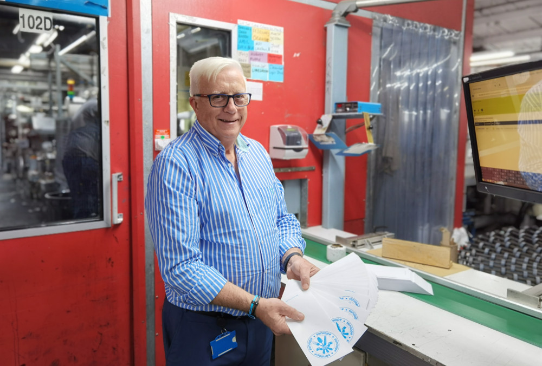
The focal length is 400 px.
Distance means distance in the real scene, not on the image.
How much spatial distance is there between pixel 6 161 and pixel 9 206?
152 centimetres

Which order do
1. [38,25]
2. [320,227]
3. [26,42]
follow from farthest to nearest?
[26,42], [320,227], [38,25]

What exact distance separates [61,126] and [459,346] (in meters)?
5.60

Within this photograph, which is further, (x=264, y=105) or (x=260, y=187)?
(x=264, y=105)

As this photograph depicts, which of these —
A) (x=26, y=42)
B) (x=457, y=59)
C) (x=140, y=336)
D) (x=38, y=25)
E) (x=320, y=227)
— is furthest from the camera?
(x=26, y=42)

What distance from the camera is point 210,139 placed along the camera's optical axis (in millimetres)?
1364

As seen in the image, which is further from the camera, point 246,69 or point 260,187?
point 246,69

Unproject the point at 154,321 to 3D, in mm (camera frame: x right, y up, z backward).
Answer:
(-673, -801, -2293)

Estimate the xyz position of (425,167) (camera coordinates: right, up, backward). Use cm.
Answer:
(137, 14, -352)

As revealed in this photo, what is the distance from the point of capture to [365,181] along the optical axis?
3.19 meters

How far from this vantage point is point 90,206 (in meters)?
2.16

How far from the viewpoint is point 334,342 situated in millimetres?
1165

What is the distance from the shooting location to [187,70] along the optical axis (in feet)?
8.38

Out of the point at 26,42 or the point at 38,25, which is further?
the point at 26,42

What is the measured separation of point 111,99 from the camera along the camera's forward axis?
208 cm

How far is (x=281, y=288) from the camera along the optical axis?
2018mm

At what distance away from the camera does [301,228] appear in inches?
111

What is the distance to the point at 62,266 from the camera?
202 centimetres

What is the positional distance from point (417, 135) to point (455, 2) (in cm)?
127

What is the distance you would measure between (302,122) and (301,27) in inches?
25.2

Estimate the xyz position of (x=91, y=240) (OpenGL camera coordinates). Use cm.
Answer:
(-95, -31, -210)

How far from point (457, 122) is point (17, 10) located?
11.5 ft

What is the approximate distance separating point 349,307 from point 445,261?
1.02m
